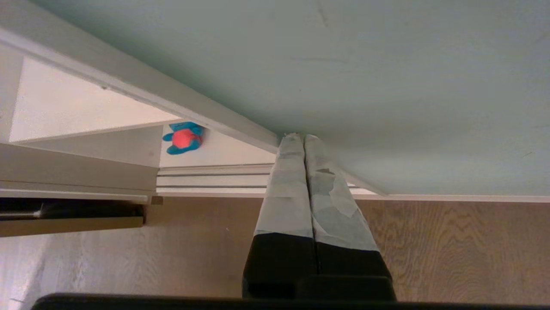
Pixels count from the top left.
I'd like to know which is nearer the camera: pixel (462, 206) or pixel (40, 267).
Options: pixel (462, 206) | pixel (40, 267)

pixel (462, 206)

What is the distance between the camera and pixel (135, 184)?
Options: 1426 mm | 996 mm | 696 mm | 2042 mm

996 mm

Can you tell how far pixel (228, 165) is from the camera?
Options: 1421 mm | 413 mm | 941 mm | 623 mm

941 mm

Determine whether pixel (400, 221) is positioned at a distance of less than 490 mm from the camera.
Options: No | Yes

No

